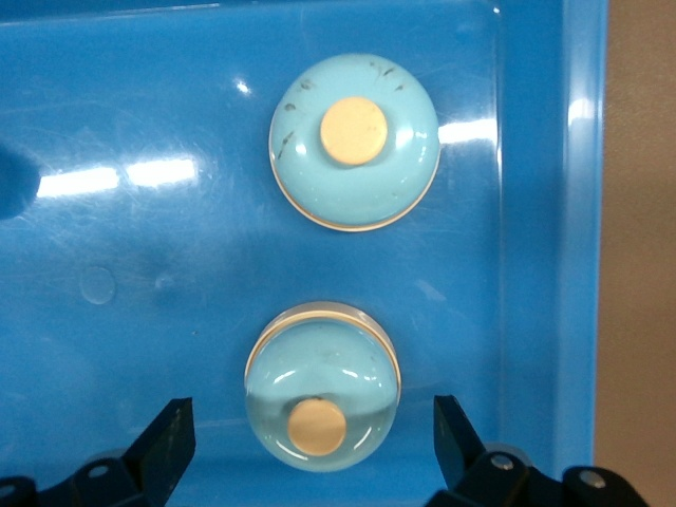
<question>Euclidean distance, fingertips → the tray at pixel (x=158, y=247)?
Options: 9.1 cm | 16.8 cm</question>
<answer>9.1 cm</answer>
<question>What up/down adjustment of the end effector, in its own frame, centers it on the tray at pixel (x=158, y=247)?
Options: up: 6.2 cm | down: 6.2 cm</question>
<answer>up: 6.2 cm</answer>
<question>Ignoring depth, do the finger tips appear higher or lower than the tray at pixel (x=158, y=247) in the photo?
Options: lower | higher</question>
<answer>lower</answer>
